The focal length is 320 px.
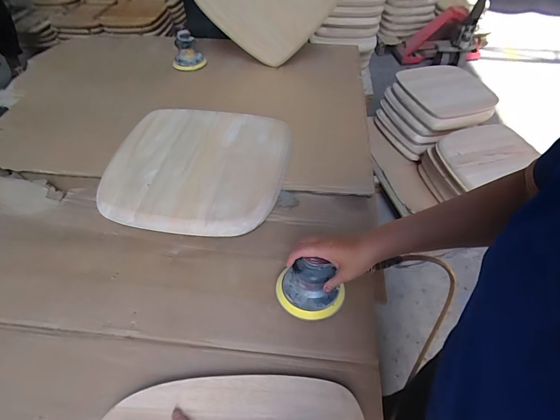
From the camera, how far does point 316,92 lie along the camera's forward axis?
3.882ft

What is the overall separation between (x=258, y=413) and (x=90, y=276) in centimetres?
41.5

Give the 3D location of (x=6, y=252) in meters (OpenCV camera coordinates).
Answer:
(-0.560, 0.088, 0.656)

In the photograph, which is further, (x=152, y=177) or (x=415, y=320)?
(x=415, y=320)

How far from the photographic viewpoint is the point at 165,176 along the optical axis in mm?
737

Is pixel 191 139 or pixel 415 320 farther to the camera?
pixel 415 320

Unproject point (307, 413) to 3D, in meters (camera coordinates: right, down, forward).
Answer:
(0.040, 0.303, 0.478)

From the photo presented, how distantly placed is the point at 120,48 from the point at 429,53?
214.3 centimetres

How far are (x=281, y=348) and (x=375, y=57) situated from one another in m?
2.272

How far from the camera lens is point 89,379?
532 mm

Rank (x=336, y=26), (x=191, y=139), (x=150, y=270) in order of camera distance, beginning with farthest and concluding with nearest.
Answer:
(x=336, y=26) → (x=191, y=139) → (x=150, y=270)

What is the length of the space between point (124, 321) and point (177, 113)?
547mm

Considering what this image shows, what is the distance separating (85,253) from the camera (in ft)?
2.178

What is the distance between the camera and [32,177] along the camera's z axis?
0.804m

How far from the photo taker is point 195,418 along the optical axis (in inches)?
18.45

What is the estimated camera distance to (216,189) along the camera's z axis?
28.02 inches

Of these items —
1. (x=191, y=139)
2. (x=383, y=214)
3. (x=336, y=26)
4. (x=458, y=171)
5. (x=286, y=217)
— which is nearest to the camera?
(x=286, y=217)

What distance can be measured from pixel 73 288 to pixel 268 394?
42.3cm

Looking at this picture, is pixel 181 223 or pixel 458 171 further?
pixel 458 171

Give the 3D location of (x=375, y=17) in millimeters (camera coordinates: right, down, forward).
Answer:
(529, -1069, 1779)

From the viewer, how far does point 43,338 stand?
57.1 centimetres

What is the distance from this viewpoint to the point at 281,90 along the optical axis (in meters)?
1.176

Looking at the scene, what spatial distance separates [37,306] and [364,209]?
0.680 m
